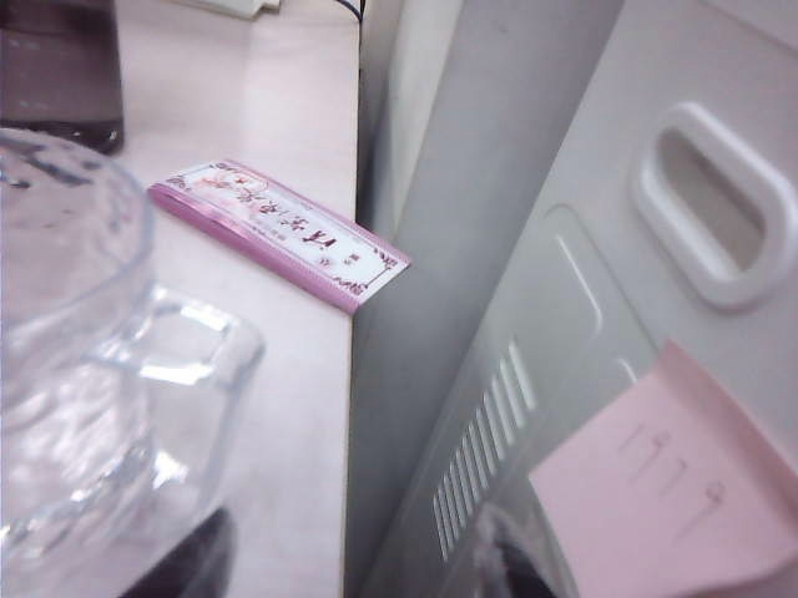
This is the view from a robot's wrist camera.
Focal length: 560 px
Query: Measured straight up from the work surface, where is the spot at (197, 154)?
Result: It's 0 mm up.
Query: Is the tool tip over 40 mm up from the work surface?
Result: Yep.
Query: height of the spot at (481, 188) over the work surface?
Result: It's 26 mm up.
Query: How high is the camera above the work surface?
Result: The camera is at 178 mm.
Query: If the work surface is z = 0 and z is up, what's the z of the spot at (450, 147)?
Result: Its height is 46 mm.
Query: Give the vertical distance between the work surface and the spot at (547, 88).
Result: It's 92 mm up.
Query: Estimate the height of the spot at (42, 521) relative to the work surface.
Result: Its height is 23 mm.
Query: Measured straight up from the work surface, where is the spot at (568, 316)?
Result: Its height is 26 mm.
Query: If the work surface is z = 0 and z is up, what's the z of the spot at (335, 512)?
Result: Its height is 0 mm.
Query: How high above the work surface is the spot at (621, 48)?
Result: It's 130 mm up.
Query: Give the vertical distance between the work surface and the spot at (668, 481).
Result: Its height is 49 mm.
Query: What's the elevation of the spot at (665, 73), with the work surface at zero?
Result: Its height is 133 mm.
